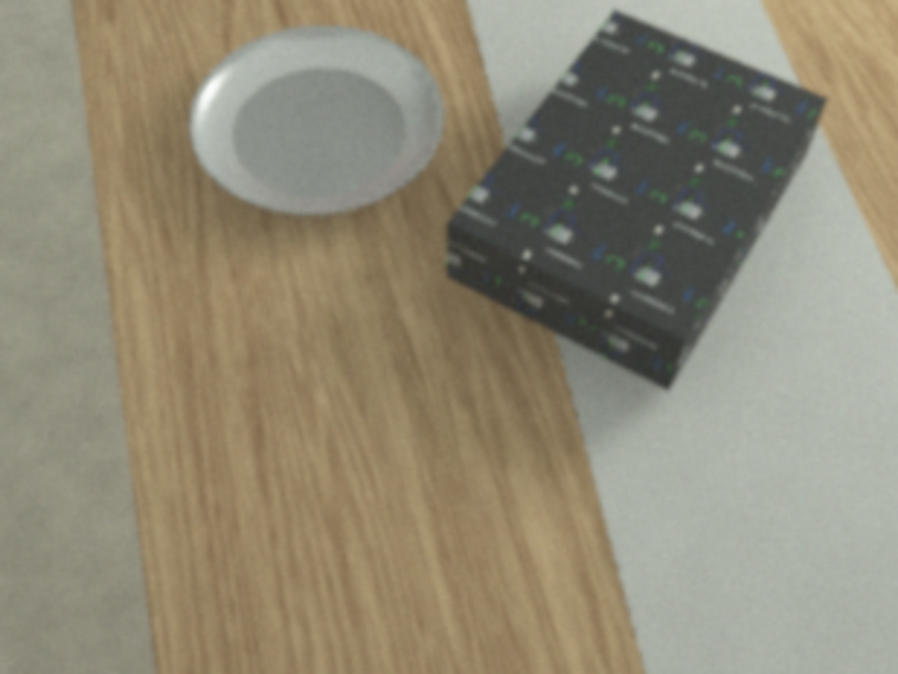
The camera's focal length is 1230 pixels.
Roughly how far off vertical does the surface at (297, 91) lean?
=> Approx. 90°
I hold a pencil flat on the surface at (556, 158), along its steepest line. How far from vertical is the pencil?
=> Approx. 90°
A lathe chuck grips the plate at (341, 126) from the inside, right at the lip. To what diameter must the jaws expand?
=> Approx. 0.157 metres
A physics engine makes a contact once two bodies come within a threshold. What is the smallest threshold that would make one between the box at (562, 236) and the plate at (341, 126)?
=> Approx. 0.049 metres
